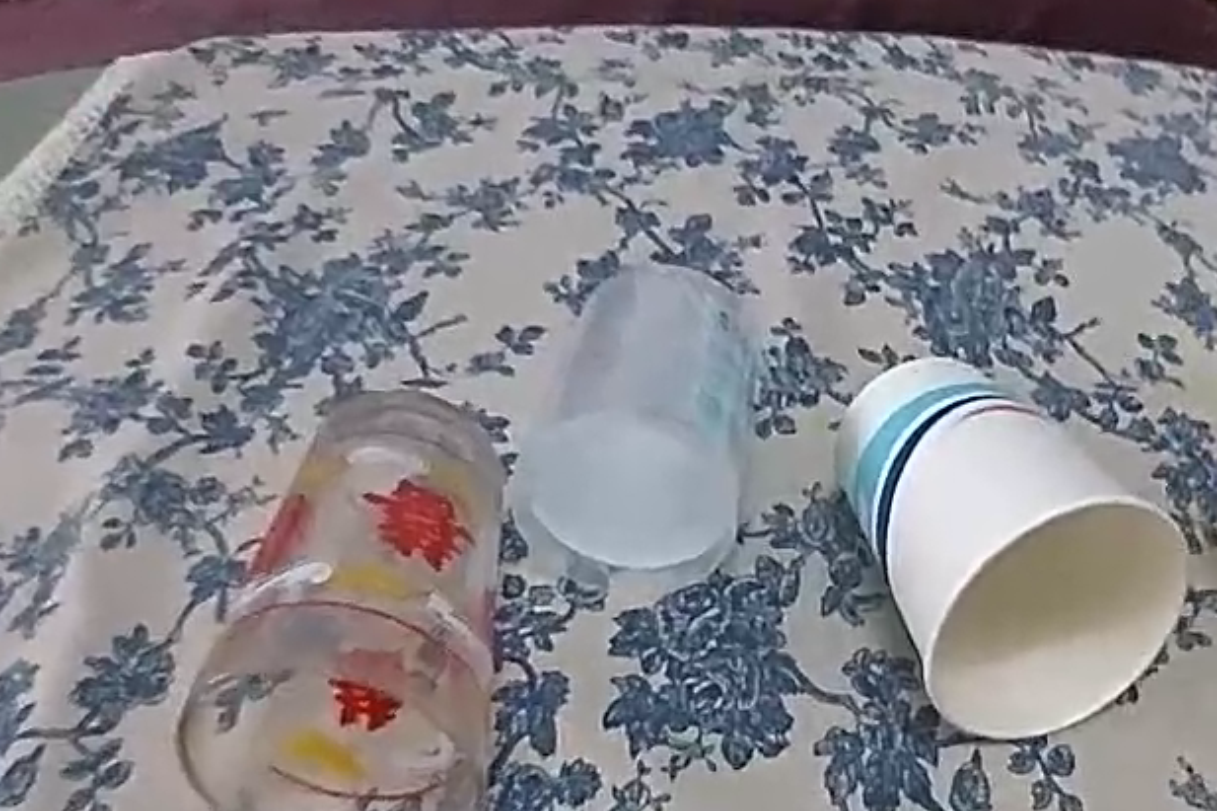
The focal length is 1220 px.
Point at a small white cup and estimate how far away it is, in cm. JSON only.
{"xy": [1042, 577], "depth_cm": 27.6}
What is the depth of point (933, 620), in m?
0.265
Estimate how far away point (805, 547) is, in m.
0.343
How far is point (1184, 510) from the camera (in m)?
0.367
